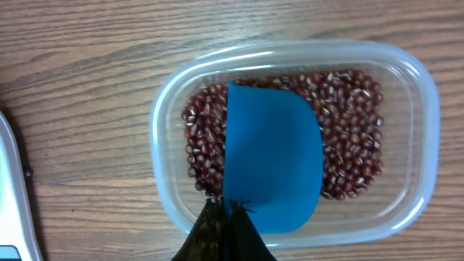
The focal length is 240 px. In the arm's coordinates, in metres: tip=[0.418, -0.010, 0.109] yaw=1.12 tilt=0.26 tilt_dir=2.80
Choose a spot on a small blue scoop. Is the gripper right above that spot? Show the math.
Small blue scoop: pixel (274, 155)
Where the gripper would land: (234, 145)
Gap right in the picture ≈ 0.021 m
Gap up in the picture ≈ 0.019 m (as if seen from straight overhead; perspective puts the point's pixel below the landing spot)
Picture right, in the arm's axes = (cos(yaw), sin(yaw)) = (cos(1.12), sin(1.12)) = (0.436, 0.900)
Picture up, in the arm's axes = (-sin(yaw), cos(yaw)) = (-0.900, 0.436)
Move = gap right · picture right + gap up · picture up = 0.021 · (0.436, 0.900) + 0.019 · (-0.900, 0.436) = (-0.008, 0.027) m
Goal = tip + move = (0.418, -0.010) + (-0.008, 0.027) = (0.410, 0.017) m
Length of the move = √((-0.008)² + 0.027²) = 0.028 m
Lined up (within 0.02 m)? 0.028 ≥ 0.02, so no
